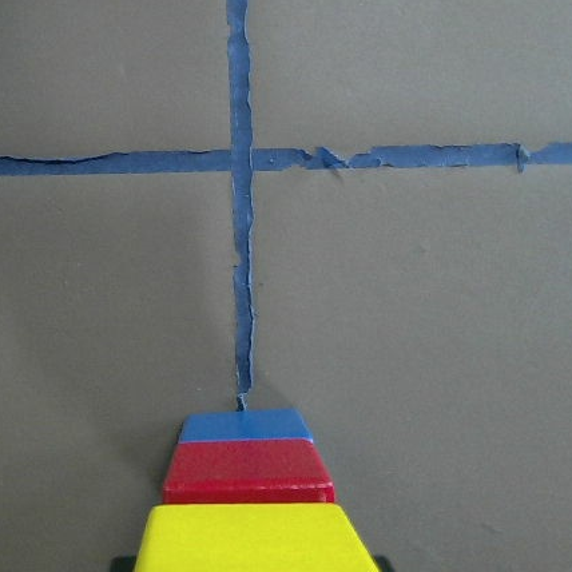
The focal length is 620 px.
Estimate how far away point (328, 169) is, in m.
0.280
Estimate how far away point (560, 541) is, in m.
0.273
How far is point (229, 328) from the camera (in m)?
0.279
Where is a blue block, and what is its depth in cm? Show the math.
Location: (254, 424)
Edges: (183, 426), (305, 425)
Size in the image = sqrt((305 - 183)^2 + (426 - 425)^2) = 122 px
Physical size: about 4.9 cm
Distance from the camera = focal length * physical size / size in the image = 620 * 4.9 / 122 = 24.9 cm
